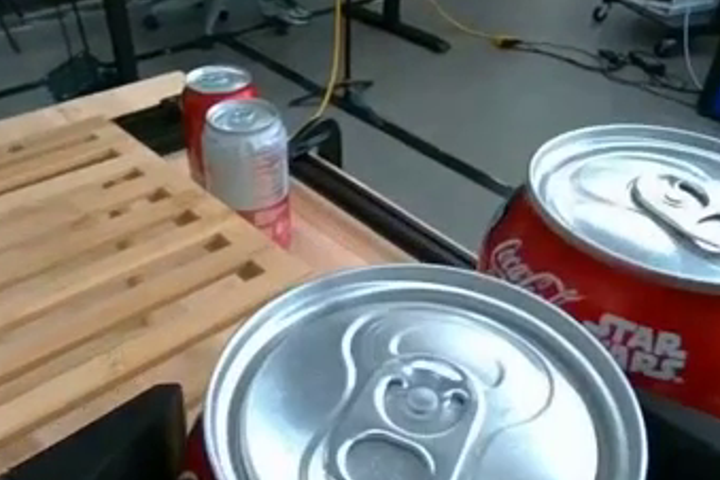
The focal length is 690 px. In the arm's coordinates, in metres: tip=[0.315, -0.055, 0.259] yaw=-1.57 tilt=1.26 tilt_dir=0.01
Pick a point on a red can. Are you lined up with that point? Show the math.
Red can: at (661, 230)
Going straight down, the gripper lands at: (417, 411)
Offset right in the picture ≈ 0.043 m
Offset up in the picture ≈ 0.024 m
Picture right, in the arm's axes = (cos(yaw), sin(yaw)) = (cos(-1.57), sin(-1.57)) = (0.001, -1.000)
Picture up, in the arm's axes = (-sin(yaw), cos(yaw)) = (1.000, 0.001)
Move = offset right * picture right + offset up * picture up = 0.043 * (0.001, -1.000) + 0.024 * (1.000, 0.001) = (0.024, -0.043) m
Goal = tip + move = (0.315, -0.055) + (0.024, -0.043) = (0.339, -0.098) m
Length of the move = sqrt(0.024^2 + (-0.043)^2) = 0.049 m
Lined up (within 0.02 m)? 0.049 >= 0.02, so no
